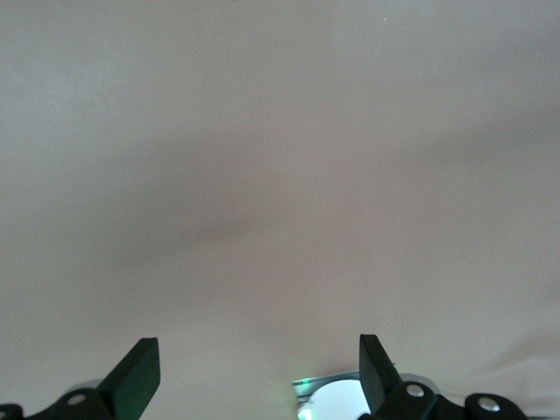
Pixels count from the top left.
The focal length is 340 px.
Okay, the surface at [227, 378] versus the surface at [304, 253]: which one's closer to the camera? It looks like the surface at [304, 253] is nearer.
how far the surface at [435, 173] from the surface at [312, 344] Best guess: 359 millimetres.
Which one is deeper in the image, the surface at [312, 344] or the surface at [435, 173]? That would be the surface at [312, 344].
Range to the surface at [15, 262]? 533 millimetres from the camera.
